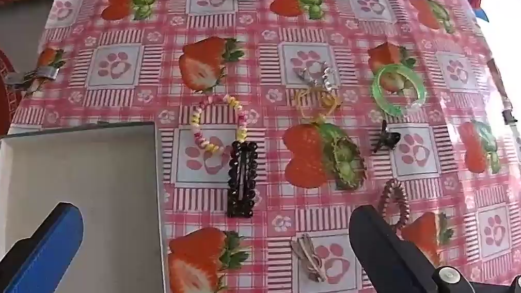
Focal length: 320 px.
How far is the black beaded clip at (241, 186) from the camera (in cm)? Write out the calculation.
Physical size ~ 7.8 cm
Edges: (240, 217), (243, 142)
Size in the image = sqrt((243 - 240)**2 + (217 - 142)**2) = 75 px
Distance from the camera = focal length * physical size / size in the image = 320 * 7.8 / 75 = 33.3 cm
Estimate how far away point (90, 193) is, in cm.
32.6
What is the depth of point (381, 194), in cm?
31.5
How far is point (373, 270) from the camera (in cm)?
8.1
